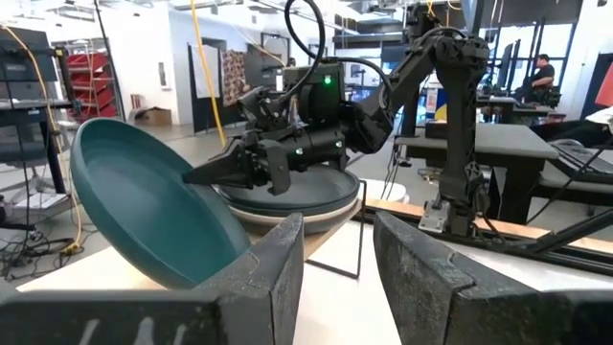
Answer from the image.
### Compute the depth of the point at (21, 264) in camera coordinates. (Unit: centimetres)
197.6 centimetres

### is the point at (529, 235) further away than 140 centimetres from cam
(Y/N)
N

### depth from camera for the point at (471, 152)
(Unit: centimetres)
61.0 centimetres

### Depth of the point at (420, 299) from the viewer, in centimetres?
7.0 centimetres

